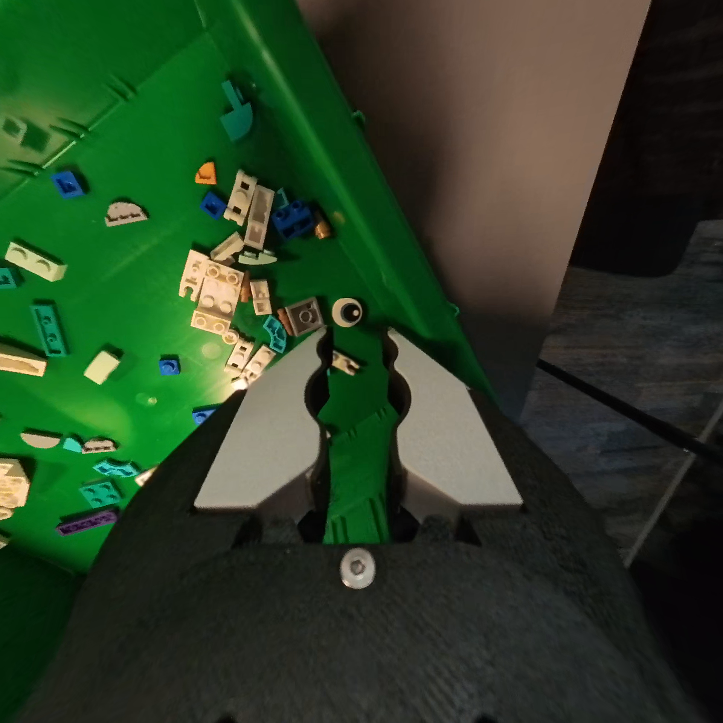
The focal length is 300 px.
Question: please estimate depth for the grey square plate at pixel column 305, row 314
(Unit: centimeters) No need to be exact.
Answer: 16

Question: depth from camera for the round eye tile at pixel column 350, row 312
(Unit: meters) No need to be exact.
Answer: 0.16

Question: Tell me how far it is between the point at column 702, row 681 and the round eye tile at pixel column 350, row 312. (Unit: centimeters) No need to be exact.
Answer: 46

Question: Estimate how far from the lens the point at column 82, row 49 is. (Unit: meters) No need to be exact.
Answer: 0.09

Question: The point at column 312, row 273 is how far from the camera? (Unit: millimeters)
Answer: 150

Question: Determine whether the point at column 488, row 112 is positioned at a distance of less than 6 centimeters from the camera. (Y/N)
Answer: N.

